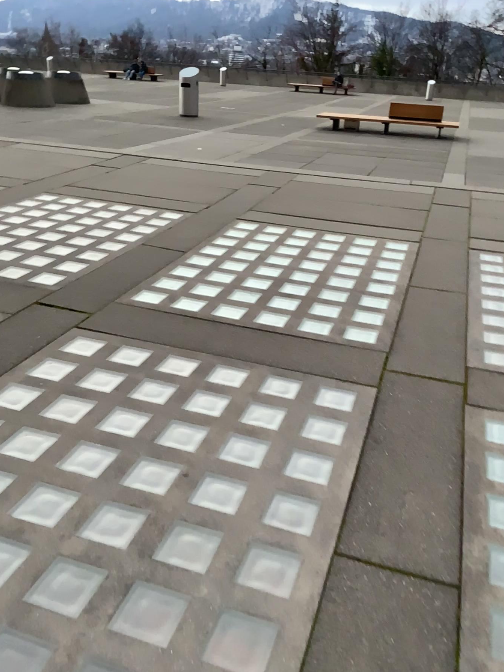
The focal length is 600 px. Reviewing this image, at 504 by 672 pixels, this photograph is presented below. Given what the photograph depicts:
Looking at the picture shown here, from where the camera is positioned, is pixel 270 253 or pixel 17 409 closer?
pixel 17 409

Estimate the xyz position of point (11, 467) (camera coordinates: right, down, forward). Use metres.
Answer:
(-0.89, 0.49, 2.24)

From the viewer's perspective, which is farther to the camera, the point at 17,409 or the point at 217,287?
the point at 217,287

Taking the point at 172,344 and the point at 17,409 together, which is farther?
the point at 172,344

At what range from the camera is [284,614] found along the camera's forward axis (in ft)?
5.63

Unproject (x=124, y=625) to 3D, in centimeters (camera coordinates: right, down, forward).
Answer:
(-35, 80, 167)

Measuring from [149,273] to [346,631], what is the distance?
2.96 meters

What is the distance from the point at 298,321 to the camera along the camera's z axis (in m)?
3.58

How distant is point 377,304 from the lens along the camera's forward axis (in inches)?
153

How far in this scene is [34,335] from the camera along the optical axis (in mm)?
3257

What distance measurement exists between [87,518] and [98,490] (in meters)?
0.14

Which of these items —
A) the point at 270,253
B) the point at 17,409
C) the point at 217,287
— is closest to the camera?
the point at 17,409

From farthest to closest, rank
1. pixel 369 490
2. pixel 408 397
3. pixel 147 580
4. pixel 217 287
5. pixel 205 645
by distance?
1. pixel 217 287
2. pixel 408 397
3. pixel 369 490
4. pixel 147 580
5. pixel 205 645

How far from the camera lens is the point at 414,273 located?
4.39m

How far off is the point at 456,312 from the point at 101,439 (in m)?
2.41

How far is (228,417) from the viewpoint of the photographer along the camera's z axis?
2652 millimetres

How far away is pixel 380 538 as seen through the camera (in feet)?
6.55

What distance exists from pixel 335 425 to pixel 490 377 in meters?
0.95

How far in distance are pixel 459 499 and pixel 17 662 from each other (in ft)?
5.02

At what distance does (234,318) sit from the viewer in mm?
3570

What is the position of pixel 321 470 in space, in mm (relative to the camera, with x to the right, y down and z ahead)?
(270, 523, 2333)

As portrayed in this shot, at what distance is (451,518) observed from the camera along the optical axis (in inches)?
82.9

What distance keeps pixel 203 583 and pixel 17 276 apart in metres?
2.90
